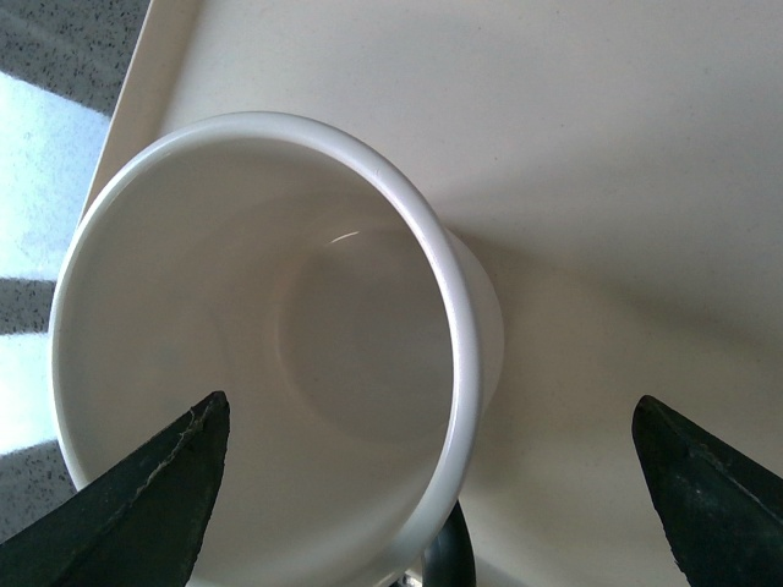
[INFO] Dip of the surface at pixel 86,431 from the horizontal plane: 64 degrees
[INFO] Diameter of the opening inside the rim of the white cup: 8.5 centimeters
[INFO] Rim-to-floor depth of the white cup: 8.7 centimeters
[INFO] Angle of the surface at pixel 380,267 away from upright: 88 degrees
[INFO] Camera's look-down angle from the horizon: 71 degrees
